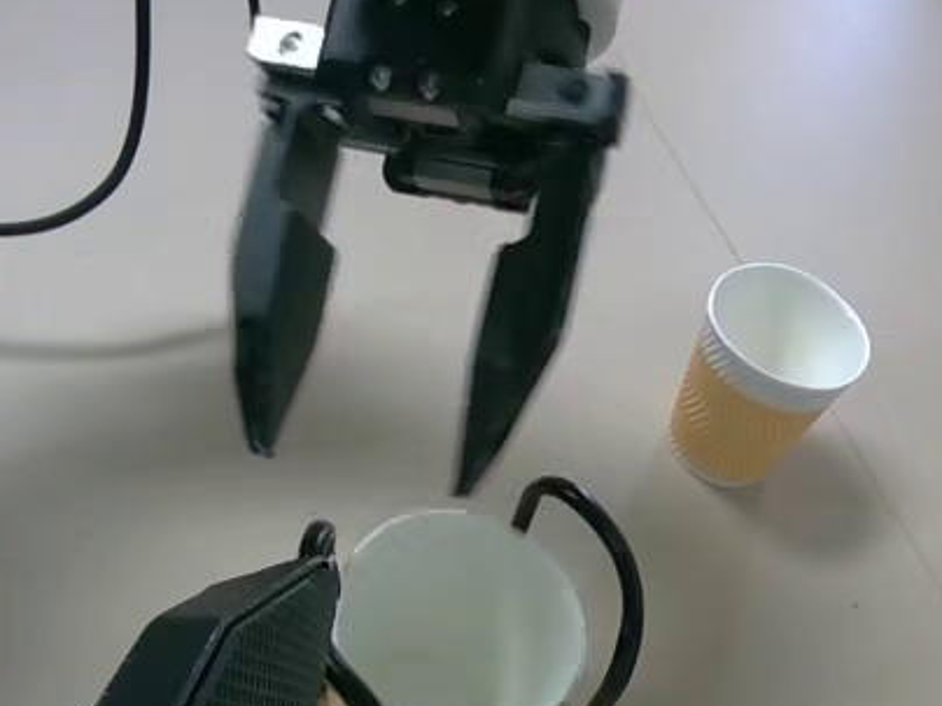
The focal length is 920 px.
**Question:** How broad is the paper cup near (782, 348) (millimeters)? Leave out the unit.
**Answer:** 63

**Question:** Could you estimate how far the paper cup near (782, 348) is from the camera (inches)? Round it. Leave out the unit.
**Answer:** 17

